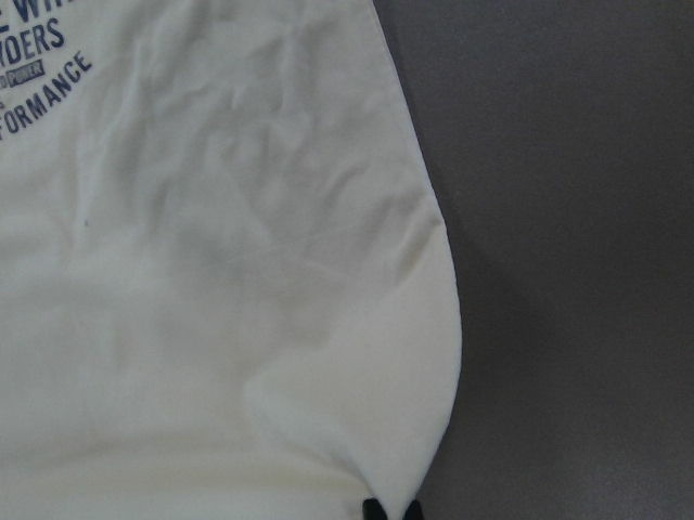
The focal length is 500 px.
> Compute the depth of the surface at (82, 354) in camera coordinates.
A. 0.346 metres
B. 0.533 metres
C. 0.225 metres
C.
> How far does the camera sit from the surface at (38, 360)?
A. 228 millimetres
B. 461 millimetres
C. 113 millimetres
A.
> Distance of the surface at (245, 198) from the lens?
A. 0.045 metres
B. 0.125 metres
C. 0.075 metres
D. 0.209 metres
D.
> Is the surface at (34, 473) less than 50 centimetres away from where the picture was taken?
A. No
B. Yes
B.
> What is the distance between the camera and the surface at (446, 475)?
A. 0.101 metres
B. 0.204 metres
B.
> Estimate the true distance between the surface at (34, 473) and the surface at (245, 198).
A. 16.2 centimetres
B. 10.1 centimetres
A.
